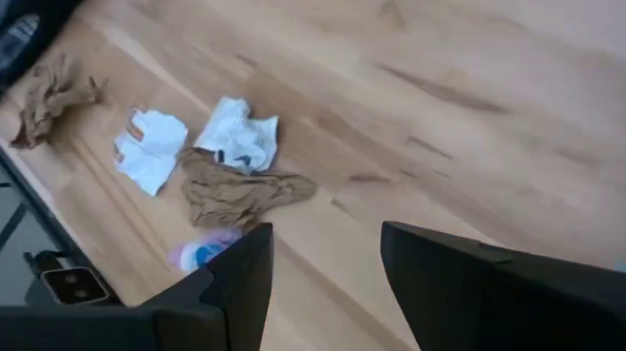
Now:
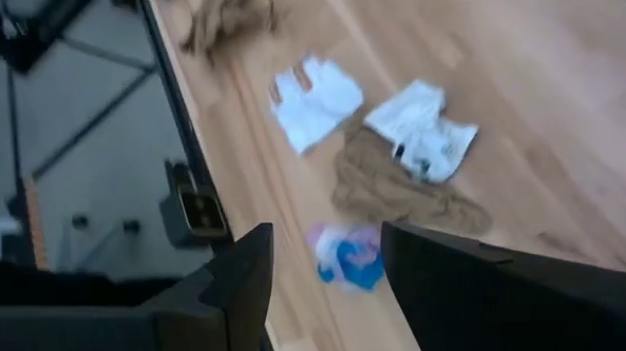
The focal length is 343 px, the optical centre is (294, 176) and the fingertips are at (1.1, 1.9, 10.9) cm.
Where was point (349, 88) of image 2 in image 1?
[173, 123]
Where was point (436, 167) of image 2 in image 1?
[256, 158]
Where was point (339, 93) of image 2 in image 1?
[166, 130]
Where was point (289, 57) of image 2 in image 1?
[121, 118]
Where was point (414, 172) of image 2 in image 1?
[241, 169]
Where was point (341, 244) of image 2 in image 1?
[198, 251]
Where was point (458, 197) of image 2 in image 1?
[283, 175]
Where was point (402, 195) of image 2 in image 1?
[243, 192]
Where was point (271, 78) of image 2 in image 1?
[112, 142]
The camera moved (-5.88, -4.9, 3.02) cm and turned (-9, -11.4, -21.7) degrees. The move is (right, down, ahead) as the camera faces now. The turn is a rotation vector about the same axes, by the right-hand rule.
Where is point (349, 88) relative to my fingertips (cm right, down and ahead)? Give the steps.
In image 1: (173, 123)
Lens distortion: small
Without the rotation = (173, 123) rotated by (9, 11.4, 21.7) degrees = (278, 41)
Shift in x = 278 − 349 = -71 px
Pixels from centre = 278 − 294 = -16 px
Depth = (focal length × move right − pixels from centre × move ahead) / shift = (343 × (-5.88) − (-16) × 3.02) / (-71) = (-2016.84 − (-48.32)) / (-71) = -1968.52 / (-71) = 27.7 cm
Right of the camera = (x − centre x) × depth / focal length = (349 − 294) × 27.7 / 343 = 4.4 cm
Down from the camera = (y − centre y) × depth / focal length = (88 − 176) × 27.7 / 343 = -7.1 cm
Offset = (right, down, depth) − fingertips = (4.4, -7.1, 27.7) − (1.1, 1.9, 10.9) = (3.3, -9.0, 16.8) cm
Would the fingertips close on that exact spot? no
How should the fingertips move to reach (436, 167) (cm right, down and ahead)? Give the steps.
In image 1: (256, 158)
Lens distortion: small
Without the rotation = (256, 158) rotated by (9, 11.4, 21.7) degrees = (343, 104)
Shift in x = 343 − 436 = -93 px
Pixels from centre = 343 − 294 = 49 px
Depth = (focal length × move right − pixels from centre × move ahead) / shift = (343 × (-5.88) − 49 × 3.02) / (-93) = (-2016.84 − 147.98) / (-93) = -2164.82 / (-93) = 23.3 cm
Right of the camera = (x − centre x) × depth / focal length = (436 − 294) × 23.3 / 343 = 9.6 cm
Down from the camera = (y − centre y) × depth / focal length = (167 − 176) × 23.3 / 343 = -0.6 cm
Offset = (right, down, depth) − fingertips = (9.6, -0.6, 23.3) − (1.1, 1.9, 10.9) = (8.5, -2.5, 12.4) cm
Would the fingertips close on that exact spot? no
